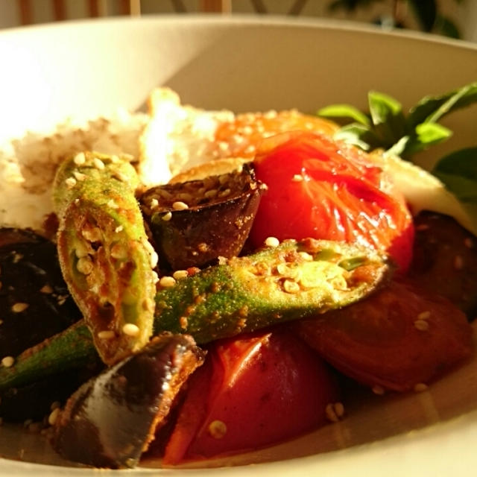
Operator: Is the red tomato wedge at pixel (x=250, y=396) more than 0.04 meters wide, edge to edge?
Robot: No
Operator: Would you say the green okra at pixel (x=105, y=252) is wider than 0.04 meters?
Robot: No
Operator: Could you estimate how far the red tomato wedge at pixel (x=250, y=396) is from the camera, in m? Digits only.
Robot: 0.183
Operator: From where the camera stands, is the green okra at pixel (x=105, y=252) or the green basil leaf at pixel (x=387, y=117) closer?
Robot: green okra
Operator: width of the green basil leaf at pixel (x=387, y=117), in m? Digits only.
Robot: 0.009
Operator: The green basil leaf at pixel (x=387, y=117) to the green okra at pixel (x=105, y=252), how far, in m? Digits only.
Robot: 0.126
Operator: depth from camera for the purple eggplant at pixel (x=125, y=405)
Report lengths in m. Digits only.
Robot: 0.163
